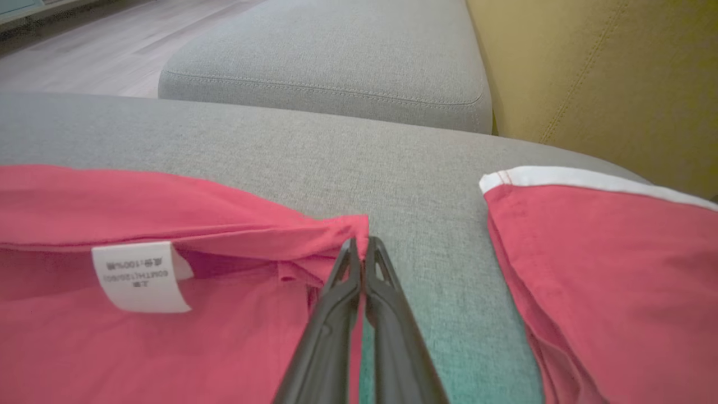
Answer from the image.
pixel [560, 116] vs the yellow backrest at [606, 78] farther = pixel [560, 116]
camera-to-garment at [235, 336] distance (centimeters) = 11
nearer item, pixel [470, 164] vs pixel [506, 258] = pixel [506, 258]
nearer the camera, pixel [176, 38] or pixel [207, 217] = pixel [207, 217]
